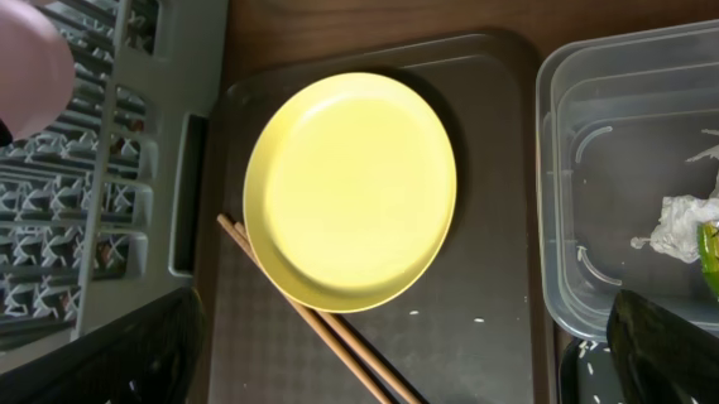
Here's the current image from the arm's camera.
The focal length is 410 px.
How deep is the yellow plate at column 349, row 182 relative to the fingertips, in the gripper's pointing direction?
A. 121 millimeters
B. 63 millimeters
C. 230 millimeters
C
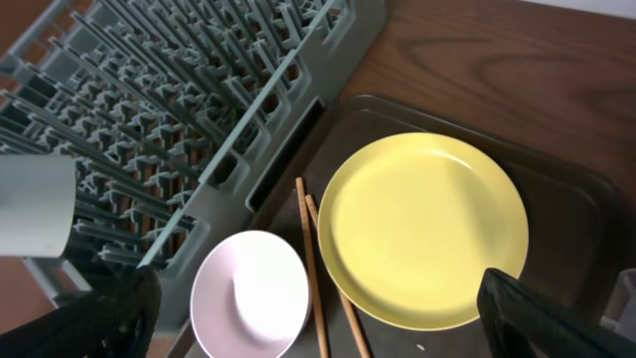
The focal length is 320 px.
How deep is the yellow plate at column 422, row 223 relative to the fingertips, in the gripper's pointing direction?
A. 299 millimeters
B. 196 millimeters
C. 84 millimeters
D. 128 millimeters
B
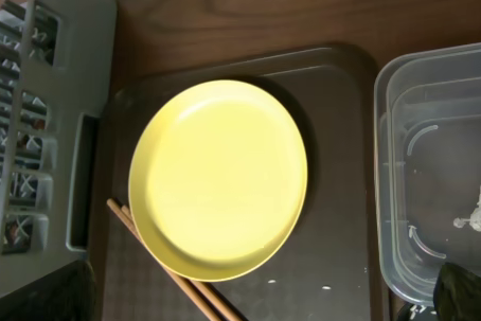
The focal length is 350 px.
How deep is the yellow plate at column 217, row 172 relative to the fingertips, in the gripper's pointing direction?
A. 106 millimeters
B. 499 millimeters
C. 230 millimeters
C
